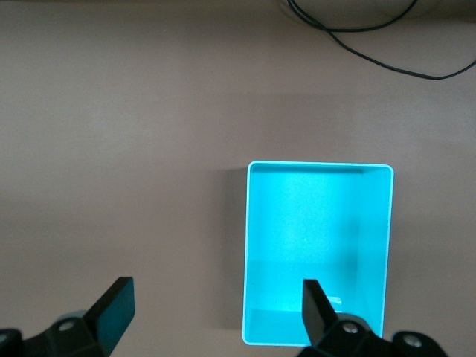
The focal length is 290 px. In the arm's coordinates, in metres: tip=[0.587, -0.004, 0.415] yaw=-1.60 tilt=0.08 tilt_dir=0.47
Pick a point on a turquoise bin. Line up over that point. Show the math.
Turquoise bin: pixel (317, 216)
Where the gripper would land: (240, 200)
Gap right in the image: about 0.154 m
Gap up in the image: about -0.033 m
Image right, in the arm's axes = (cos(yaw), sin(yaw)) = (cos(-1.60), sin(-1.60)) = (-0.029, -1.000)
Image up, in the arm's axes = (-sin(yaw), cos(yaw)) = (1.000, -0.029)
Move = gap right * image right + gap up * image up = 0.154 * (-0.029, -1.000) + (-0.033) * (1.000, -0.029) = (-0.037, -0.153) m
Target = tip + move = (0.587, -0.004) + (-0.037, -0.153) = (0.550, -0.157) m
Distance to move = sqrt((-0.037)^2 + (-0.153)^2) = 0.157 m
Already lined up (within 0.02 m)? 0.157 >= 0.02, so no
